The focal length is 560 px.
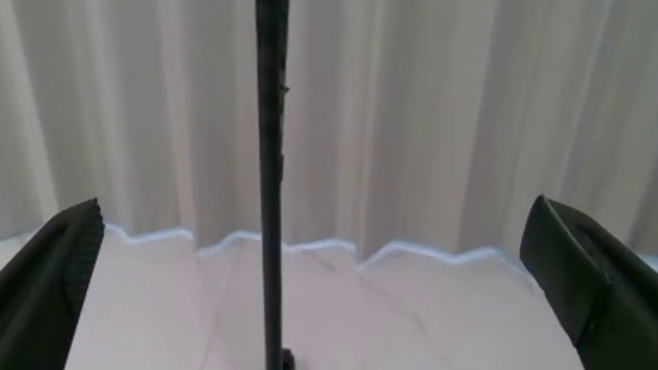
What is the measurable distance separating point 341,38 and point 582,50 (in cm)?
48.1

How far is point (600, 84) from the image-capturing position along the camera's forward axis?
122.5cm

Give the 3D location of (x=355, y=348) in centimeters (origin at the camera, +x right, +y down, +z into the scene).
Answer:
(5.2, 33.3, 111.5)

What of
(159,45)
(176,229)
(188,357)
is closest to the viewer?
(188,357)

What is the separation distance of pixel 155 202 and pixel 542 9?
96.9 cm

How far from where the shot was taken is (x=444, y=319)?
1217 mm

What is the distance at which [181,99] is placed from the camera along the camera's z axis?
1248 mm

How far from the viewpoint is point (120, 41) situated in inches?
47.54

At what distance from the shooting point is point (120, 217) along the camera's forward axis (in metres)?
1.393

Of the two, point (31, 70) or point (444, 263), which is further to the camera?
point (444, 263)

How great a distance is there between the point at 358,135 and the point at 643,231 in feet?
2.382

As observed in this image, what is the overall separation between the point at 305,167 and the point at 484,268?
1.655 ft

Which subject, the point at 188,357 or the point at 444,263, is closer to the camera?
the point at 188,357

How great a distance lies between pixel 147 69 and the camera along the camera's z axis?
1.246 m

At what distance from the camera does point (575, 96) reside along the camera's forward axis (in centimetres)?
122.7

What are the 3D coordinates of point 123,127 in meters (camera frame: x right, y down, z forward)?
(-0.488, -0.137, 1.290)

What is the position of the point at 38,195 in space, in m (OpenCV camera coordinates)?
(-0.744, 0.025, 1.353)

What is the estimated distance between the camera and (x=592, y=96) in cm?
123.2

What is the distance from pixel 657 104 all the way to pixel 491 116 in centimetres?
32.0

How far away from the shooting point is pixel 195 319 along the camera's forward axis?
1.149 m

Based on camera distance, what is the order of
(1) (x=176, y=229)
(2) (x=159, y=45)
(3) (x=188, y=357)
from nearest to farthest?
(3) (x=188, y=357) < (2) (x=159, y=45) < (1) (x=176, y=229)

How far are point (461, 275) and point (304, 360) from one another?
0.482 m
